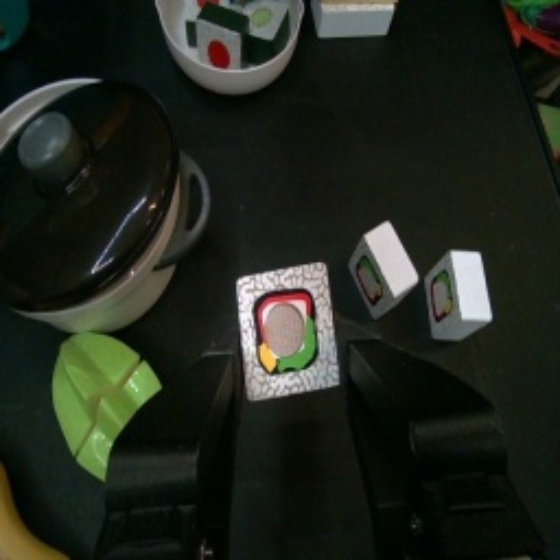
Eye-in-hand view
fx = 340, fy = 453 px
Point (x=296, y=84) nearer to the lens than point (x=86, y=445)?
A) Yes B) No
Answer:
B
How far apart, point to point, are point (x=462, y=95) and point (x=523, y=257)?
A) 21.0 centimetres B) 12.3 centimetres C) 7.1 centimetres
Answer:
B
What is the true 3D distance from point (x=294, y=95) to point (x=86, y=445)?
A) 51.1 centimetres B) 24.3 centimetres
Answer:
B
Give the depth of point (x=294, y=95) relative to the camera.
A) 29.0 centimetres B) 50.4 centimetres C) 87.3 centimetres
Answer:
A
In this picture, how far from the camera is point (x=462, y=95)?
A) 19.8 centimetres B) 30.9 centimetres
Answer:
B
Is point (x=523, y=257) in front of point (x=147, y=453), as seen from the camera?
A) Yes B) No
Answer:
B
